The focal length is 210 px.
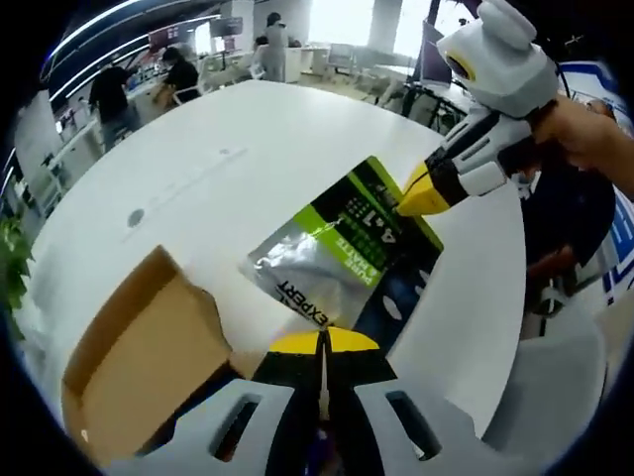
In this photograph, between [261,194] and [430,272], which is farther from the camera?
[261,194]

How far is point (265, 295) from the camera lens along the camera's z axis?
0.674 ft

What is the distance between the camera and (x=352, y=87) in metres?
3.08

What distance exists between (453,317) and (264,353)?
21.1cm

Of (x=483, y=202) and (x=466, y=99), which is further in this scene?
(x=466, y=99)

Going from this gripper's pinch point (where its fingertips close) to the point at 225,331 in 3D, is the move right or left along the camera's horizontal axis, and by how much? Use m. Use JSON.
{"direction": "left", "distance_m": 0.098}

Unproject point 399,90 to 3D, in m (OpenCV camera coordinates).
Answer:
(0.774, -1.499, 1.679)

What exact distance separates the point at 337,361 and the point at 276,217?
0.722 ft

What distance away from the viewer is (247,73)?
2.02 meters

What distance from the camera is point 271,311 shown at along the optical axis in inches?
7.73

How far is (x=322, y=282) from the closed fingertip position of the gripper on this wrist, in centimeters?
2.3

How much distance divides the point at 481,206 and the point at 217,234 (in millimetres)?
457

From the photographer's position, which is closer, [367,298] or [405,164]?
[367,298]

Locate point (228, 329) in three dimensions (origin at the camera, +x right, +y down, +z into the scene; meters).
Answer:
(-0.097, 0.094, 0.180)

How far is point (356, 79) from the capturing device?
6.246 feet

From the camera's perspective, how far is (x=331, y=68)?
330.4 centimetres

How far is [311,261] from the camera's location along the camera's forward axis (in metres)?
0.14

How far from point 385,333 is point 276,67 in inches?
142.74

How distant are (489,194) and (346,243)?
0.42 metres

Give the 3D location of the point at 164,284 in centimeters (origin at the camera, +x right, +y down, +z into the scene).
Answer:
(-17.8, 5.3, 17.9)

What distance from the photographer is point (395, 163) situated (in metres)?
0.37

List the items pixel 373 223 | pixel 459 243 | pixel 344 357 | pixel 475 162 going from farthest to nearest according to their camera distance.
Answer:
1. pixel 459 243
2. pixel 373 223
3. pixel 475 162
4. pixel 344 357

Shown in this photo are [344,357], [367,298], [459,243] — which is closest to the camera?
[344,357]

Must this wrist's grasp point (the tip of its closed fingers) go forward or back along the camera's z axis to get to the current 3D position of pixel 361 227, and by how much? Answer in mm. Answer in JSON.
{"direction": "forward", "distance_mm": 37}

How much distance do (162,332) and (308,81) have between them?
14.240ft

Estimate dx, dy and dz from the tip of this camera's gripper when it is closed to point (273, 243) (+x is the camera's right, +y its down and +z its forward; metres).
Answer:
(-0.031, -0.046, 0.010)

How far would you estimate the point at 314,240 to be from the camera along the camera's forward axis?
0.471 feet
